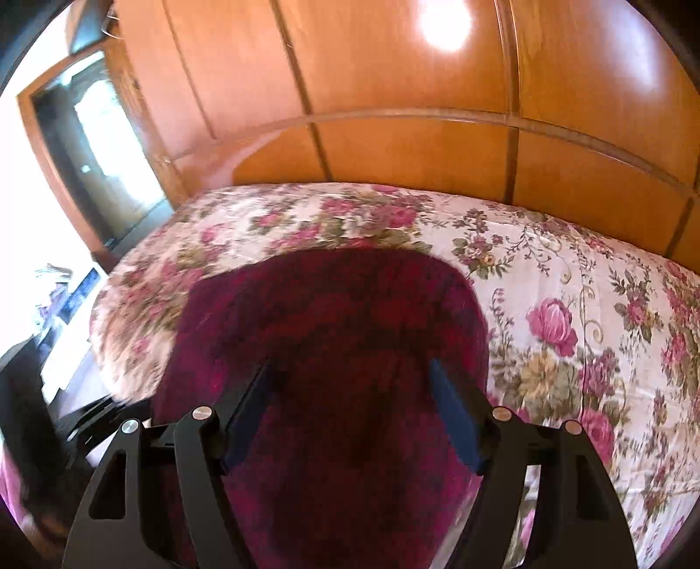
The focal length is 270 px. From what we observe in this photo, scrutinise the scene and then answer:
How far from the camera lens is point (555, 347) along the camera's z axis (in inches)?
7.43

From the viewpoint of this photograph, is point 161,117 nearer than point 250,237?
No

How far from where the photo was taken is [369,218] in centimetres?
36.6

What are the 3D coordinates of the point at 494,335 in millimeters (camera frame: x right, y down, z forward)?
(130, 39, 215)

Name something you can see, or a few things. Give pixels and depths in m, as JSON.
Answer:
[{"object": "floral cover", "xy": [569, 272], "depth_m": 0.229}]

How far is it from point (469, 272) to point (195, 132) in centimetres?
88.3

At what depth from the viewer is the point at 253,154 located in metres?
0.630

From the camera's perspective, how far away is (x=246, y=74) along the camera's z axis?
0.430 metres

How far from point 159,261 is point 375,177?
0.498 m

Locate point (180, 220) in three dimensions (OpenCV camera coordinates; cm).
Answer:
(-42.5, -18.0, 55.4)

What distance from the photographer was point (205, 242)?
1.487 ft

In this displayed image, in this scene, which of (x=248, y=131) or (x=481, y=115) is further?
(x=248, y=131)

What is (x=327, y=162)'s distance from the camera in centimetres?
55.3

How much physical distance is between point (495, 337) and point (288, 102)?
0.583 metres

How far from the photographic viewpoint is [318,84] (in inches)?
15.98

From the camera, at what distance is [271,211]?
45.8cm

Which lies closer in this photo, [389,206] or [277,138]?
[389,206]

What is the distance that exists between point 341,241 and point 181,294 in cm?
26.5
